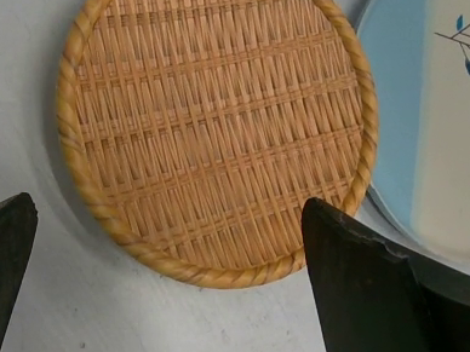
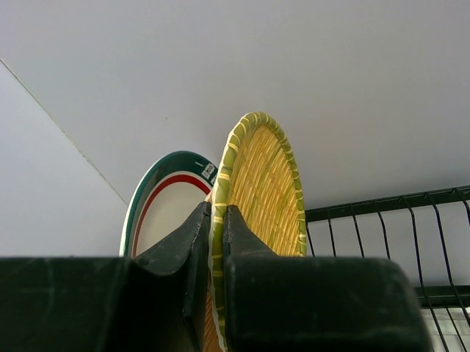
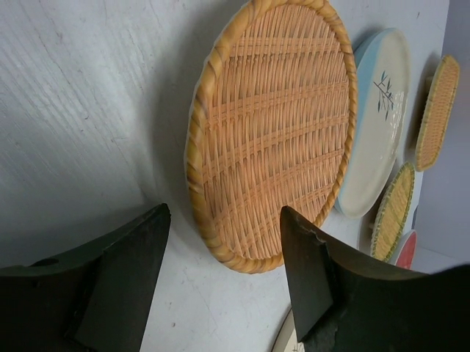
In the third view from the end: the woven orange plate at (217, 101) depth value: 24.8 centimetres
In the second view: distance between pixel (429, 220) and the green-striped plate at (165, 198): 27.3 centimetres
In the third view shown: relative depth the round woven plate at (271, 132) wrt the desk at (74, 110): 7.8 centimetres
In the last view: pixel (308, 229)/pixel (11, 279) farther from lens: pixel (308, 229)
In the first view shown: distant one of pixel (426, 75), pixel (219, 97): pixel (426, 75)
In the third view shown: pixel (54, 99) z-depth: 10.4 centimetres
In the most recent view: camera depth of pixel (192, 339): 19.3 centimetres
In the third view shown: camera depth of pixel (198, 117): 12.4 centimetres
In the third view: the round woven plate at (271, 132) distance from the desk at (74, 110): 11.6 centimetres
